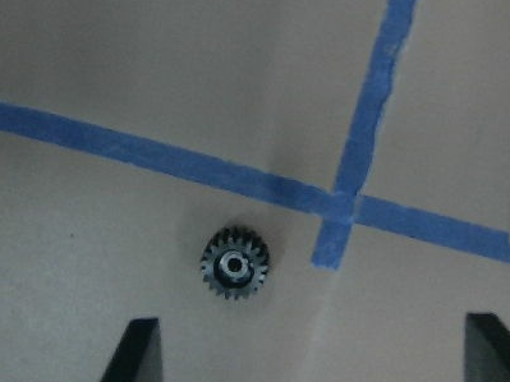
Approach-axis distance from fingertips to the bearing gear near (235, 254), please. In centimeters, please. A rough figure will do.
3 cm.
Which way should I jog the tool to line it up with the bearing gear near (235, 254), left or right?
Left.
